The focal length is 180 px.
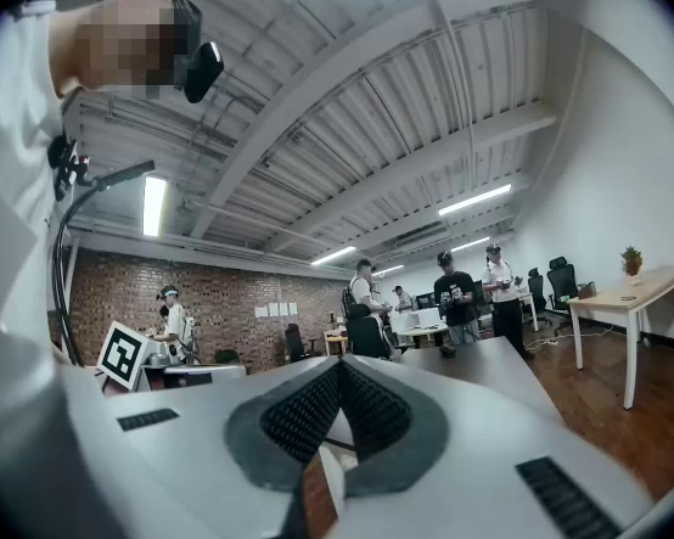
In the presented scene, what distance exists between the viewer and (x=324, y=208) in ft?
9.707

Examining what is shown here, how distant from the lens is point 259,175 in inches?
85.80

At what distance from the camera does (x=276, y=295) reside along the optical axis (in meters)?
4.297

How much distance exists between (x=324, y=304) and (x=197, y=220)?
13.281ft

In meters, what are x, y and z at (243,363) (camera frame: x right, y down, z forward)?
(-1.835, 1.854, 3.185)

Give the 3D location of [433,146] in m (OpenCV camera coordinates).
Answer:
(1.216, -1.545, 1.898)

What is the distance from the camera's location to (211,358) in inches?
108.04

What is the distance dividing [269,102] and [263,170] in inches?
38.89

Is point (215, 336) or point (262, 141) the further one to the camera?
point (215, 336)

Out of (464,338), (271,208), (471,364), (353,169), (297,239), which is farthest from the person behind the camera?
(297,239)

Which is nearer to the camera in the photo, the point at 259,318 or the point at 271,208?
the point at 271,208

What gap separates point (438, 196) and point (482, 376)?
344.5 cm

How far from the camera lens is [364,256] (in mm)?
5134

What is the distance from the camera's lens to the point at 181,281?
2.725m

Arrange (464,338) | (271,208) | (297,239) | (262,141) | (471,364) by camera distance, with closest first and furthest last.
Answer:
(471,364) < (262,141) < (464,338) < (271,208) < (297,239)

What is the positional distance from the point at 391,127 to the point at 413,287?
4.555 meters

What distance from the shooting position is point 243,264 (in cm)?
375.7

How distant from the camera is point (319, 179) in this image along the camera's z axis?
2442 millimetres

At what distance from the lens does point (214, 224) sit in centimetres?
300.7

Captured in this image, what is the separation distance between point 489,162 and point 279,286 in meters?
4.982

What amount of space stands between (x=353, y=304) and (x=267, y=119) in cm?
195.5

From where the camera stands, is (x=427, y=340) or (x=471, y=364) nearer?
(x=471, y=364)

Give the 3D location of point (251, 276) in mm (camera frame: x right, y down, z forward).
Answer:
(-1918, 166, 3892)
